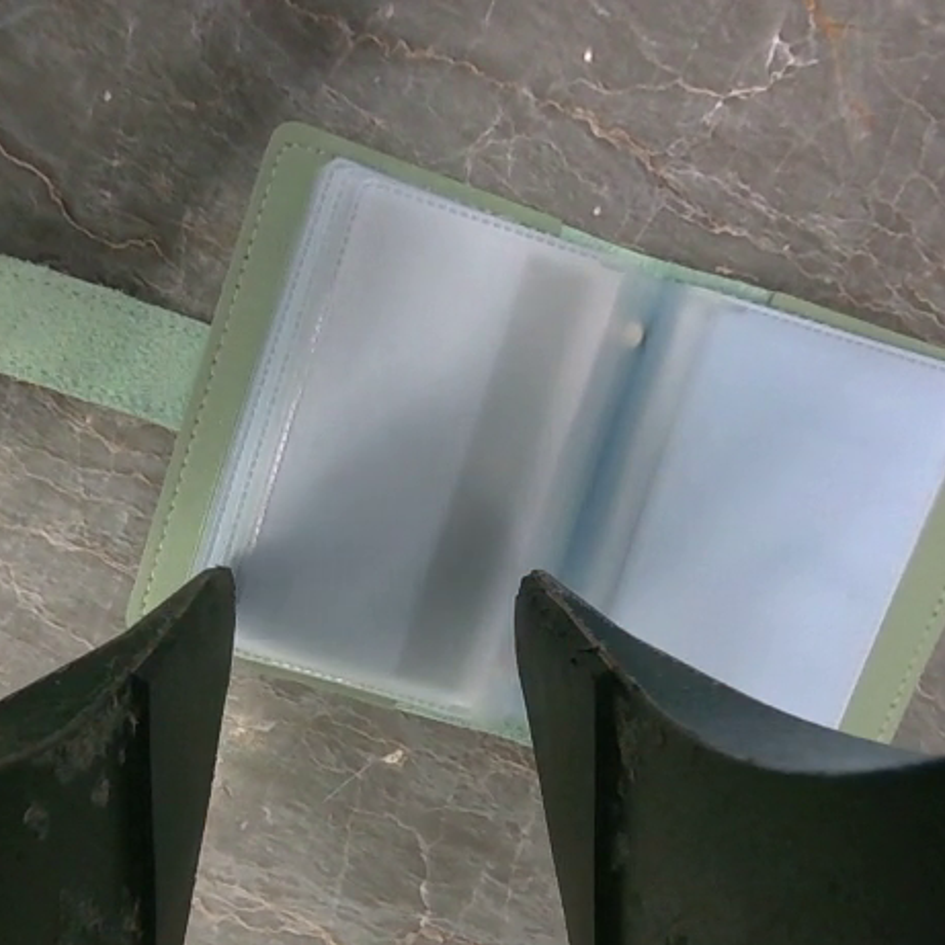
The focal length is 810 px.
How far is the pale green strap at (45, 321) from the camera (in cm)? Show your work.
True size ≈ 2.1 cm
Edge pixels: (27, 382), (61, 274)
Apparent size = sqrt((61 - 27)^2 + (382 - 274)^2) = 113 px
Distance = focal length * true size / apparent size = 810 * 2.1 / 113 = 15.1 cm
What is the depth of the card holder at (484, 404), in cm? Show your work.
True size ≈ 14.6 cm
Edge pixels: (251, 392), (886, 607)
Apparent size = sqrt((886 - 251)^2 + (607 - 392)^2) = 670 px
Distance = focal length * true size / apparent size = 810 * 14.6 / 670 = 17.7 cm
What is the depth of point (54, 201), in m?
0.151
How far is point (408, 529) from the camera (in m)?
0.164
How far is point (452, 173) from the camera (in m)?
0.156
